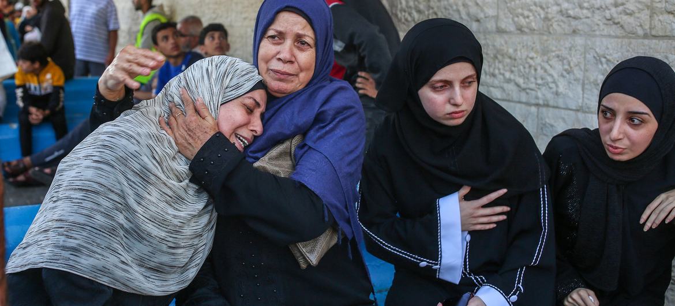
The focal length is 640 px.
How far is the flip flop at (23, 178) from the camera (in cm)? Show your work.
Edge pixels: (7, 179), (44, 176)
True size ≈ 37.1 cm
Size in the image = √((44 − 7)² + (179 − 176)²) = 37 px
Distance from the camera = focal length × true size / size in the image = 640 × 37.1 / 37 = 641.7 cm
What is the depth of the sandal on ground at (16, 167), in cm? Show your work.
Edge pixels: (2, 171), (30, 163)
True size ≈ 29.0 cm
Size in the image = √((30 − 2)² + (171 − 163)²) = 29 px
Distance from the camera = focal length × true size / size in the image = 640 × 29.0 / 29 = 640.0 cm
